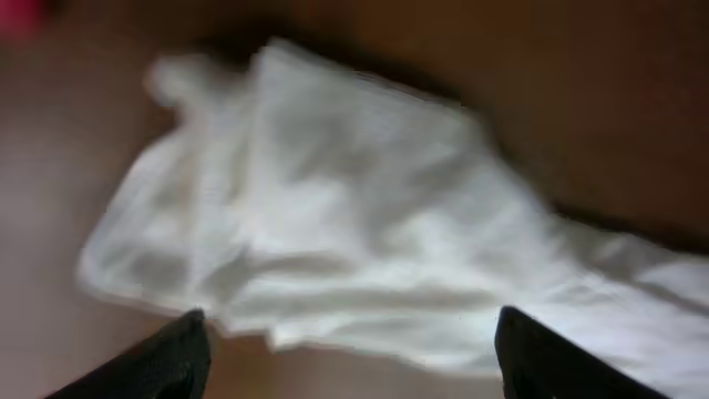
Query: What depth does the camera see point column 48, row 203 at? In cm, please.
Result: 19.5 centimetres.
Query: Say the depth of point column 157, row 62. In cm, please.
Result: 17.0 centimetres.
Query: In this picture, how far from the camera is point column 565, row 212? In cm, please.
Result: 23.7 centimetres.
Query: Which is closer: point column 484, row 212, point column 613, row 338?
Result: Point column 484, row 212.
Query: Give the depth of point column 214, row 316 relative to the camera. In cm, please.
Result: 24.1 centimetres.
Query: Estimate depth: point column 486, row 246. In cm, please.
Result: 23.8 centimetres.
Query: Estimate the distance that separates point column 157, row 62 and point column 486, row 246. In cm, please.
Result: 21.6 centimetres.
